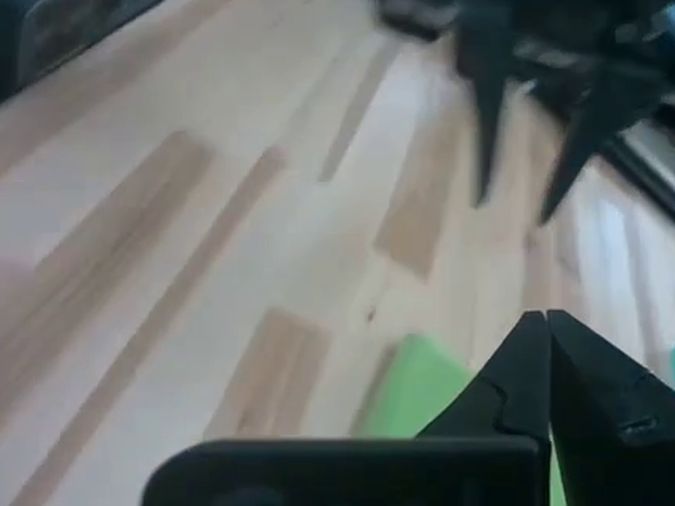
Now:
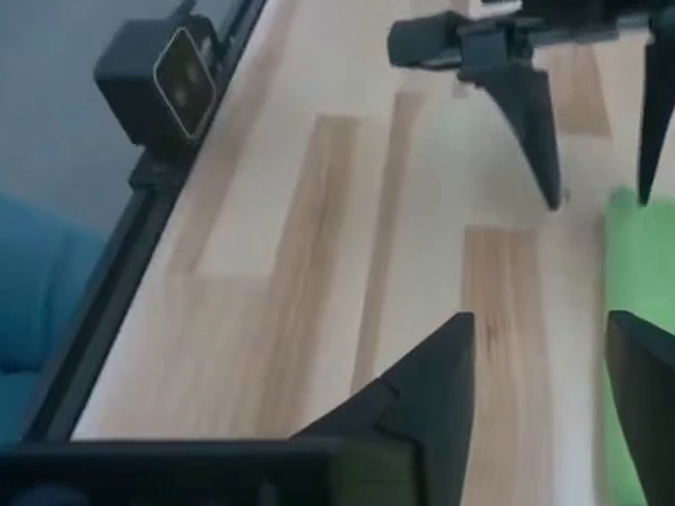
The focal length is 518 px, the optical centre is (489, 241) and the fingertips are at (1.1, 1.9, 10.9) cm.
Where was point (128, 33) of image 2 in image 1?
out of view
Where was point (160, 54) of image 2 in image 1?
out of view
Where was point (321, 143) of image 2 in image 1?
[169, 157]
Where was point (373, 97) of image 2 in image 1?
[244, 140]
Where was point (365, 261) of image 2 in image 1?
[157, 293]
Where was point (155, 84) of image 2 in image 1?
[25, 8]
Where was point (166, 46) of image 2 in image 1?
out of view
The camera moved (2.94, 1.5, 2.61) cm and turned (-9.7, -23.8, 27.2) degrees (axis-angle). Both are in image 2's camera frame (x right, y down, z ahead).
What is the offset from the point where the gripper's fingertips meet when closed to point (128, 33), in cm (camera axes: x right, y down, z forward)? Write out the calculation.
Match in image 1: out of view, so can't triangulate
Depth by eye ≈ 23.8 cm
Right of the camera ≈ -16.8 cm
Down from the camera ≈ -9.7 cm
From the fingertips = (right, down, depth) - fingertips = (-16.8, -9.7, 23.8) - (1.1, 1.9, 10.9) = (-17.9, -11.6, 12.9) cm
Would closing now pinch that exact spot? no
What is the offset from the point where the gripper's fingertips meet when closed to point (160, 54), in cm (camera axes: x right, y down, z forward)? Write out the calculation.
Match in image 1: out of view, so can't triangulate
Depth by eye ≈ 23.3 cm
Right of the camera ≈ -15.0 cm
Down from the camera ≈ -8.5 cm
From the fingertips = (right, down, depth) - fingertips = (-15.0, -8.5, 23.3) - (1.1, 1.9, 10.9) = (-16.1, -10.4, 12.4) cm
Would closing now pinch that exact spot? no
